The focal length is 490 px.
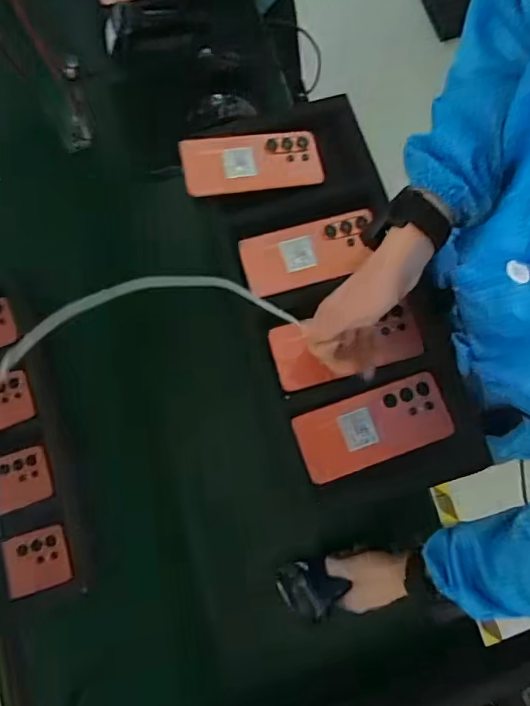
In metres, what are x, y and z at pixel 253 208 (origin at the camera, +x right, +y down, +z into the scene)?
(-0.014, -0.174, 0.592)

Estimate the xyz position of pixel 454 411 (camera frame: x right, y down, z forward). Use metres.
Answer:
(0.209, 0.065, 0.543)

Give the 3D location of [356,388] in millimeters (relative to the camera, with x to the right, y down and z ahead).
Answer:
(103, 40, 553)

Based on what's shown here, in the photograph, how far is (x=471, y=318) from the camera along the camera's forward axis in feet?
1.52

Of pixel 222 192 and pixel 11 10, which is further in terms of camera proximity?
pixel 11 10

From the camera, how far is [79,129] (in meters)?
0.79

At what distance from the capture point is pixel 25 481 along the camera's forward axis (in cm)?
69.8

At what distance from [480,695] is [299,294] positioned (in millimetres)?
495

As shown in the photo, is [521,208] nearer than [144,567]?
Yes

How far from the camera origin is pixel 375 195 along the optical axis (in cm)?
58.6

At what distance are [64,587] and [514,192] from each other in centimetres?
69.2

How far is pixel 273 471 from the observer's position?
20.67 inches

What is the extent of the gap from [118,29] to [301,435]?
2.395ft

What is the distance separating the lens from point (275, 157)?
0.60 m

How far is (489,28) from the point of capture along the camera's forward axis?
1.244 feet

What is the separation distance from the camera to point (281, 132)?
1.981 feet

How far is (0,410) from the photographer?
2.356ft

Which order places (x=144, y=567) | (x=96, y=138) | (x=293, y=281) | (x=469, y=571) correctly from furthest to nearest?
(x=96, y=138), (x=144, y=567), (x=293, y=281), (x=469, y=571)

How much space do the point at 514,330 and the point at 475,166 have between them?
0.454 ft

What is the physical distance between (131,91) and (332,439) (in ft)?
2.34

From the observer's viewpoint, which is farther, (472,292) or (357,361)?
(357,361)

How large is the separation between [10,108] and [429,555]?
84.3 centimetres

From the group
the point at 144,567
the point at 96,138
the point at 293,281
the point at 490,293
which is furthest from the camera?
the point at 96,138
